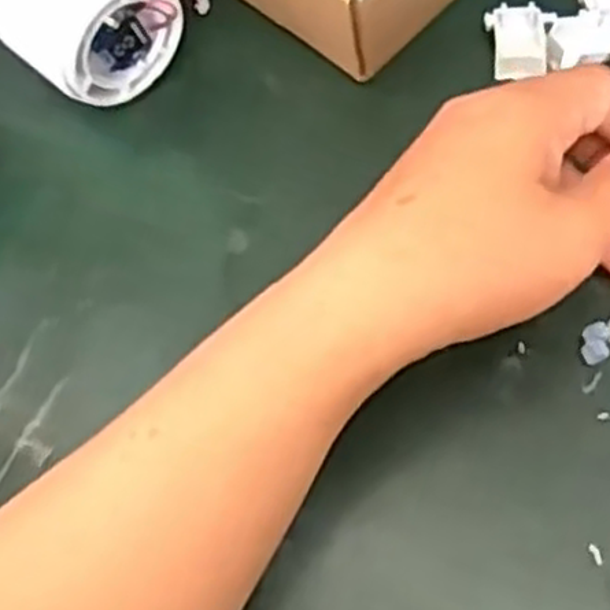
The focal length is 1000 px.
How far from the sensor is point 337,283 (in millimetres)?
293

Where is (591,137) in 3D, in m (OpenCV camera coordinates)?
(0.098, -0.057, 0.329)

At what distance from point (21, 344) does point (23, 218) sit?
0.170 feet

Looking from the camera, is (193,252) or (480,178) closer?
(480,178)

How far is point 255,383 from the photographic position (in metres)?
0.290

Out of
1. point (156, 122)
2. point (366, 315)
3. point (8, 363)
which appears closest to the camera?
point (366, 315)

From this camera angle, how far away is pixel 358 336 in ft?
0.939

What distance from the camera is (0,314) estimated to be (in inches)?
15.15

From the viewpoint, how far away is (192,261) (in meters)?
0.382

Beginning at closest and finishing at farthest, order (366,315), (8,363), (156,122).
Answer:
(366,315) → (8,363) → (156,122)

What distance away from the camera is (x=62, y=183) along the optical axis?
0.404 meters

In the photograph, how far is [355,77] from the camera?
40.4cm

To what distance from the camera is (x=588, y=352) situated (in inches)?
13.51

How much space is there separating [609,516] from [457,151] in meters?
0.130

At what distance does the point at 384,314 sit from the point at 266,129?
0.476 feet

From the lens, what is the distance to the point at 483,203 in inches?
11.42

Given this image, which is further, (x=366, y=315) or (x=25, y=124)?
(x=25, y=124)

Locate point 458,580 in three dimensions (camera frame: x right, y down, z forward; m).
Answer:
(0.049, 0.086, 0.325)

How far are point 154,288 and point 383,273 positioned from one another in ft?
0.394

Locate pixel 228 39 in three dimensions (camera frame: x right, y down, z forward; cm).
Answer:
(-3.3, -11.5, 42.7)

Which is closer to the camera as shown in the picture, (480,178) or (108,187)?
(480,178)

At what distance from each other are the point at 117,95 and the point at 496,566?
23.1cm

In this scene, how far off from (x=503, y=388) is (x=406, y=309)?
0.080 metres
